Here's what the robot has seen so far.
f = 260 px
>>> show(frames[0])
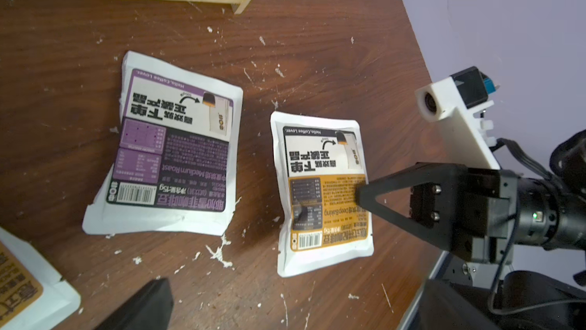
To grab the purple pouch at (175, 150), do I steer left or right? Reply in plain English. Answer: Left, as far as I can tell.
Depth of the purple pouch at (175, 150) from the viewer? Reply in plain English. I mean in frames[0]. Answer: I'd estimate 191 millimetres.
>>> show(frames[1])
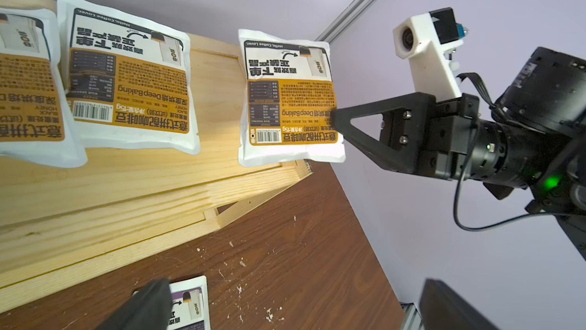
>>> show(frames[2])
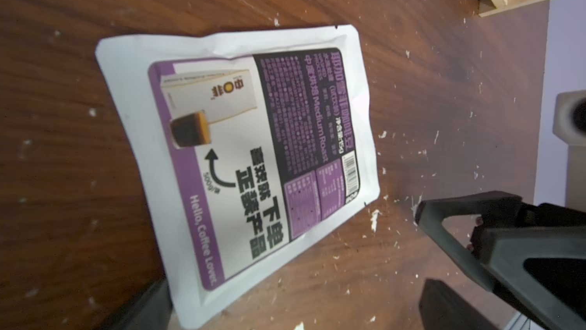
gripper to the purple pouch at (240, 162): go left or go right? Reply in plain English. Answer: Left, as far as I can tell.
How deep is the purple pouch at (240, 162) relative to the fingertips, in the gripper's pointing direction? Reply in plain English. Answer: 24 millimetres or so.
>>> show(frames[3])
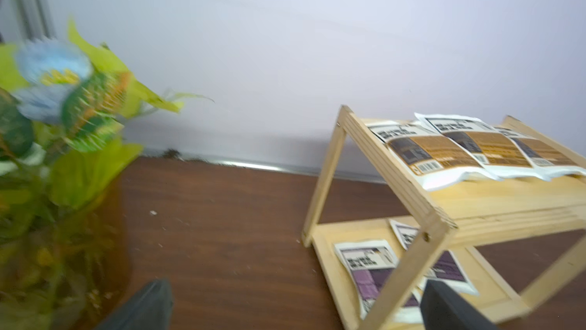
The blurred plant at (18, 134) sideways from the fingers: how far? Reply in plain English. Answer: Probably 201 millimetres to the left.
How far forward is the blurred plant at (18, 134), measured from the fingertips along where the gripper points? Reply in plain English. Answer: Estimated 110 millimetres.
